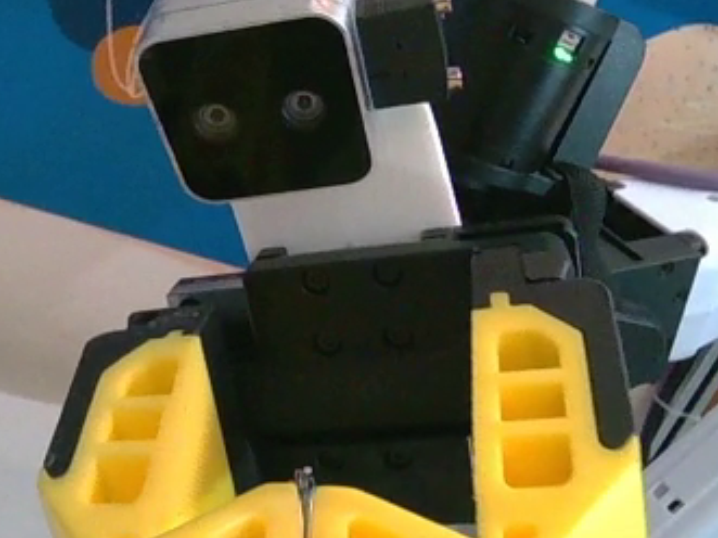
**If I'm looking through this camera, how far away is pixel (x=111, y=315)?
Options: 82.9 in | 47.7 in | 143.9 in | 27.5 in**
27.5 in

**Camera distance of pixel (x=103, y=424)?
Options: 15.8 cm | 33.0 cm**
15.8 cm

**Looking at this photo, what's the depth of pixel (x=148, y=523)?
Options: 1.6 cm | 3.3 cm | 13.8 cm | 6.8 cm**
13.8 cm

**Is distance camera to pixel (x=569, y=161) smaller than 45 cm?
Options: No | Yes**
Yes

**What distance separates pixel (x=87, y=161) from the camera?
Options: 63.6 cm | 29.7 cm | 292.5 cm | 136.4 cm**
63.6 cm

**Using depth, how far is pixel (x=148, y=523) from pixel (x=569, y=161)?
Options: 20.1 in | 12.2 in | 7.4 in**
7.4 in

